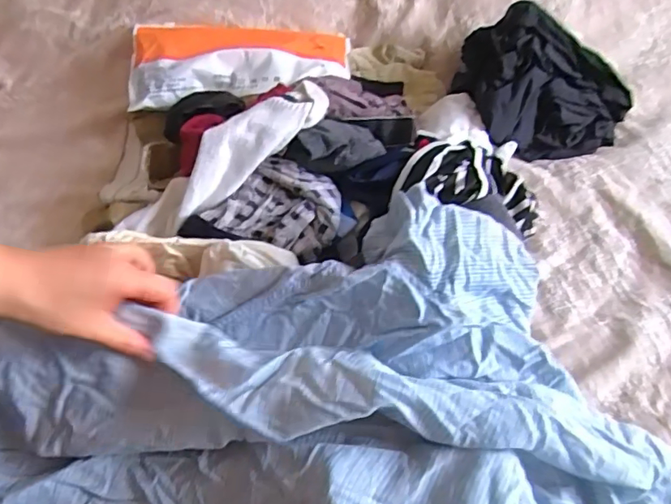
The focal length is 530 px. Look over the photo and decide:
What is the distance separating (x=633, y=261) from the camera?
0.53 m

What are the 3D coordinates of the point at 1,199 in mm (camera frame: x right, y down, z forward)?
(-391, -62, 618)

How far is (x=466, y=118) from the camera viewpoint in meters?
0.58

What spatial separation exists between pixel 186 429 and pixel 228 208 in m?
0.20

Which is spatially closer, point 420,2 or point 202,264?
point 202,264

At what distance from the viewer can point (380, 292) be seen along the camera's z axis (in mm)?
400

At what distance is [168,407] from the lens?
1.267 ft

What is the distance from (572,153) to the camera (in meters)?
0.63

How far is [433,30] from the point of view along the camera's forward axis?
0.71 meters

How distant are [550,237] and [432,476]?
1.034 ft

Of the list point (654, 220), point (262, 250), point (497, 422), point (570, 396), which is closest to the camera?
point (497, 422)

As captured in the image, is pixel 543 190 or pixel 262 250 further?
pixel 543 190

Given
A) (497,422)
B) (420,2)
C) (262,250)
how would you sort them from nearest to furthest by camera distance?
(497,422), (262,250), (420,2)

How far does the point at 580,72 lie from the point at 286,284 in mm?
457

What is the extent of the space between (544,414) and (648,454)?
9.6cm

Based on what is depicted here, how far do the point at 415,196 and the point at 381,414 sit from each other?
17.6 cm

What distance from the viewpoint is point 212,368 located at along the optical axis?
38.1 cm

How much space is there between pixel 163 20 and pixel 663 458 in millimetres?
720

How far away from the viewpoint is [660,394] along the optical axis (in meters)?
0.45

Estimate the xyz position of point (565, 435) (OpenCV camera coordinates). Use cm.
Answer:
(14.7, 11.8, 33.6)

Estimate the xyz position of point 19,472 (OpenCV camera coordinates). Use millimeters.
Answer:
(-253, 177, 421)

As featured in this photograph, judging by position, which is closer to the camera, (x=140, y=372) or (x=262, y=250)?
(x=140, y=372)

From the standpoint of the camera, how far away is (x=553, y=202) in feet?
1.89
